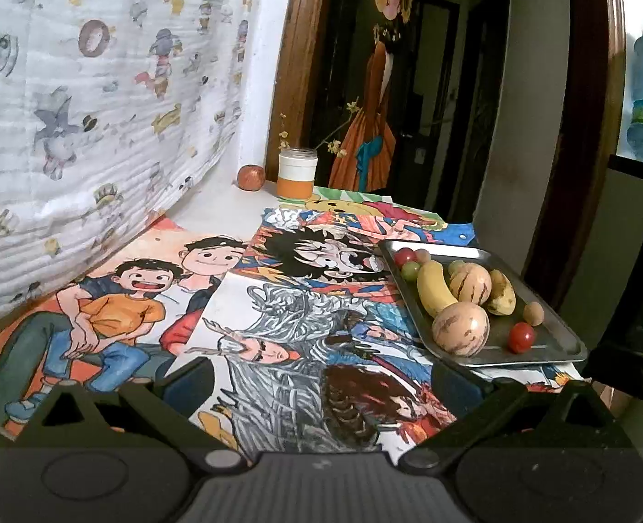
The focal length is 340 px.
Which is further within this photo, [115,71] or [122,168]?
[122,168]

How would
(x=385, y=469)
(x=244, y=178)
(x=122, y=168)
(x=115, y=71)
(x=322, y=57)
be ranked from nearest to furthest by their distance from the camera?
(x=385, y=469)
(x=115, y=71)
(x=122, y=168)
(x=244, y=178)
(x=322, y=57)

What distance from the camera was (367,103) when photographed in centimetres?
120.1

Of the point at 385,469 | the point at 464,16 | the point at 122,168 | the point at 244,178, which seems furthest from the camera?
the point at 464,16

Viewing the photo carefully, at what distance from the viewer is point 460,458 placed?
54mm

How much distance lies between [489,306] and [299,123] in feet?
2.04

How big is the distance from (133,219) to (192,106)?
7.45 inches

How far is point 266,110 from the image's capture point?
0.76 m

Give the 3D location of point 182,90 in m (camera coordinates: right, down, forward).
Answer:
(-0.181, -0.226, 0.379)

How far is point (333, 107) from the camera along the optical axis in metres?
1.02

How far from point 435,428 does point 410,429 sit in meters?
0.03

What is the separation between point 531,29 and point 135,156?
181.6cm

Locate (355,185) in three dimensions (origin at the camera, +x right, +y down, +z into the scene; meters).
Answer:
(0.137, -0.305, 1.348)

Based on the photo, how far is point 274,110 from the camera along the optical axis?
760mm

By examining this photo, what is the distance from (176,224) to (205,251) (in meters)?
0.09

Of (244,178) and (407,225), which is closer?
(407,225)

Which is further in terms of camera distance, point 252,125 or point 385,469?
point 252,125

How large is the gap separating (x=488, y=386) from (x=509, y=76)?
1955mm

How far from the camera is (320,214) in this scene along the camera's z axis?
1.914 feet

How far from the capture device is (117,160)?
28.7 cm

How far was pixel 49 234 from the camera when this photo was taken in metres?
0.21

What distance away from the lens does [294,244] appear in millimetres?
487

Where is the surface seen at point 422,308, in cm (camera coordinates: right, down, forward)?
(11.1, 5.1, 35.9)
